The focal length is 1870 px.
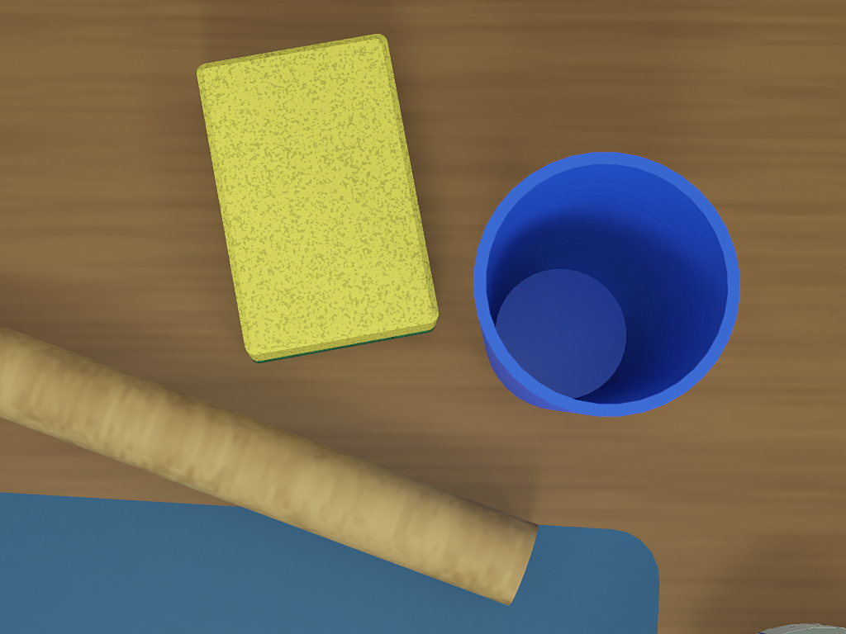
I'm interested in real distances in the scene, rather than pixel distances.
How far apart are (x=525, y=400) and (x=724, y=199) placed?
0.09 meters

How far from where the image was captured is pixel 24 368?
21.07 inches

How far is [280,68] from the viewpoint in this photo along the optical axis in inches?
21.50

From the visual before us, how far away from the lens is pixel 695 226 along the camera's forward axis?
0.47 m

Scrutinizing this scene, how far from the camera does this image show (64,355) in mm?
542

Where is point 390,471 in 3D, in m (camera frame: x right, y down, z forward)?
(-0.009, 0.045, 0.544)

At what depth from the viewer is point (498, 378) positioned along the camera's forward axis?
1.847ft

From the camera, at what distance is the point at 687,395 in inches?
22.28

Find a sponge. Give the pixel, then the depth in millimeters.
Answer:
(317, 198), 542 millimeters

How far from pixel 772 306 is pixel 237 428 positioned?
0.17 m

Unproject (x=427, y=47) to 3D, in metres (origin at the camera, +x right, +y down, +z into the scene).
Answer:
(0.001, -0.083, 0.577)

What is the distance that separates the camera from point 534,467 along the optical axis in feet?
1.84

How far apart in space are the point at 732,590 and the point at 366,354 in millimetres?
130

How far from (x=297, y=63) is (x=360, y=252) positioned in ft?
0.19

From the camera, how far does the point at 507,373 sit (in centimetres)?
46.6

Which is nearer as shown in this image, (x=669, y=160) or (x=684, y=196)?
(x=684, y=196)

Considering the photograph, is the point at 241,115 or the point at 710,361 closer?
the point at 710,361

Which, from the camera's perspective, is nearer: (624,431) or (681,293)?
(681,293)
